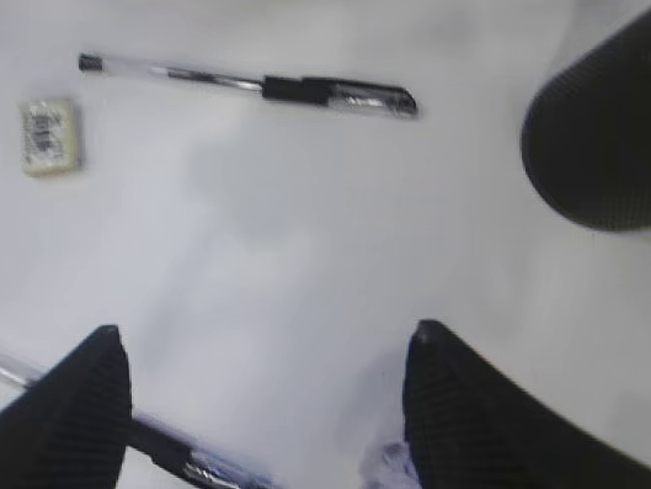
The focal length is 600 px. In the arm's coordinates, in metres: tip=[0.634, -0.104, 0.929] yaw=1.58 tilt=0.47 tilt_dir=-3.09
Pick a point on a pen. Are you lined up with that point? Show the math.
Pen: pixel (193, 464)
Where the gripper would land: (263, 285)
Offset right in the picture: about -0.029 m
Offset up in the picture: about -0.071 m
Picture right, in the arm's axes = (cos(yaw), sin(yaw)) = (cos(1.58), sin(1.58)) = (-0.009, 1.000)
Picture up, in the arm's axes = (-sin(yaw), cos(yaw)) = (-1.000, -0.009)
Move = offset right * picture right + offset up * picture up = -0.029 * (-0.009, 1.000) + (-0.071) * (-1.000, -0.009) = (0.071, -0.028) m
Goal = tip + move = (0.634, -0.104) + (0.071, -0.028) = (0.705, -0.132) m
Distance to move = sqrt(0.071^2 + (-0.028)^2) = 0.076 m
Lined up (within 0.02 m)? 0.076 >= 0.02, so no
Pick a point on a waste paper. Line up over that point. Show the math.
Waste paper: pixel (389, 488)
Where the gripper would land: (263, 285)
Offset right in the picture: about 0.045 m
Offset up in the picture: about -0.071 m
Picture right, in the arm's axes = (cos(yaw), sin(yaw)) = (cos(1.58), sin(1.58)) = (-0.009, 1.000)
Picture up, in the arm's axes = (-sin(yaw), cos(yaw)) = (-1.000, -0.009)
Move = offset right * picture right + offset up * picture up = 0.045 * (-0.009, 1.000) + (-0.071) * (-1.000, -0.009) = (0.071, 0.046) m
Goal = tip + move = (0.634, -0.104) + (0.071, 0.046) = (0.705, -0.058) m
Distance to move = sqrt(0.071^2 + 0.046^2) = 0.085 m
Lined up before moving (within 0.02 m)? 0.085 >= 0.02, so no
